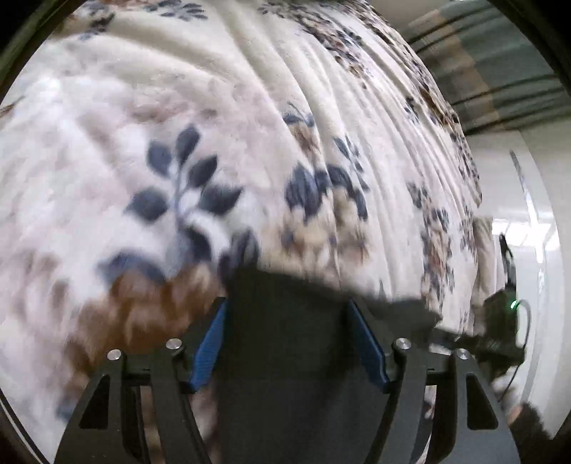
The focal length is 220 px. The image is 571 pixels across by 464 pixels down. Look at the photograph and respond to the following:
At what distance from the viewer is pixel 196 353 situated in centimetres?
7.0

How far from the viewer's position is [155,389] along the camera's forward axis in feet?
0.16

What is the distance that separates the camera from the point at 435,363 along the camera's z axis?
63 mm

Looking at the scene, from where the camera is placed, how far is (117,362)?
5.5 centimetres

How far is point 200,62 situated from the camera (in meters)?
0.10

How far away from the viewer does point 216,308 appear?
0.344ft
